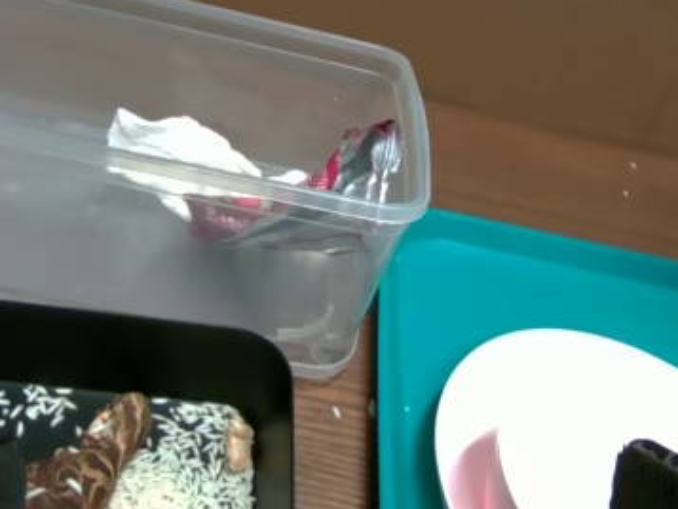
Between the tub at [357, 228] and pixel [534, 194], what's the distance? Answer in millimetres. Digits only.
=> 304
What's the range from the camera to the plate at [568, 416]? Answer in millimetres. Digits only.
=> 313
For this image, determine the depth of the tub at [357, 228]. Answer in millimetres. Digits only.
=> 247
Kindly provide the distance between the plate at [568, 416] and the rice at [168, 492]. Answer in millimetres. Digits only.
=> 196
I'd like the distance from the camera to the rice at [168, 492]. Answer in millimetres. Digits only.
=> 239
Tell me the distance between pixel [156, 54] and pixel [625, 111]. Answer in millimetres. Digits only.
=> 456
